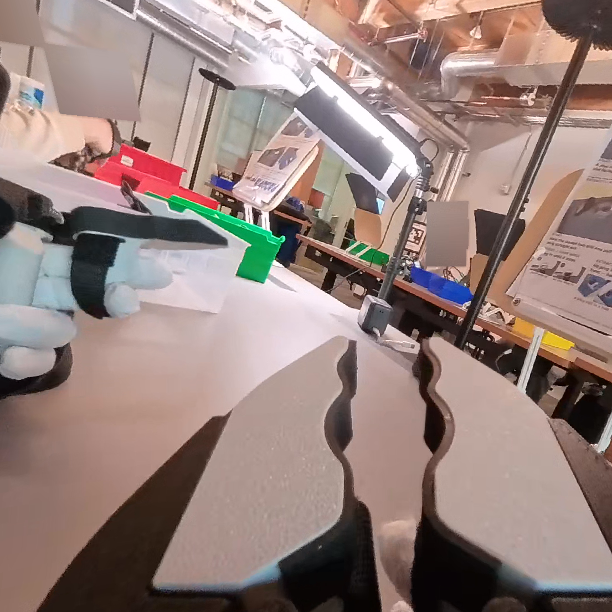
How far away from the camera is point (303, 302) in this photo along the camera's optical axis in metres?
0.956

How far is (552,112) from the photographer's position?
5.388ft

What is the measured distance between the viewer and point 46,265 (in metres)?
0.292

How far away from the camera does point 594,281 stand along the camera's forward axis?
520 mm

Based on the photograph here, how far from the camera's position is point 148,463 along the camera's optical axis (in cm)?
27.8

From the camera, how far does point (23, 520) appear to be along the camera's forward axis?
21.5cm

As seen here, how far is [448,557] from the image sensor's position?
0.203ft

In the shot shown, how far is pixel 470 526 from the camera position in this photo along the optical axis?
63mm

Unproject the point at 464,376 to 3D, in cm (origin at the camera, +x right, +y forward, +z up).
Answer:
(3.9, 10.0, -1.8)

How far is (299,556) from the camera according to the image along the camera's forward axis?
63mm
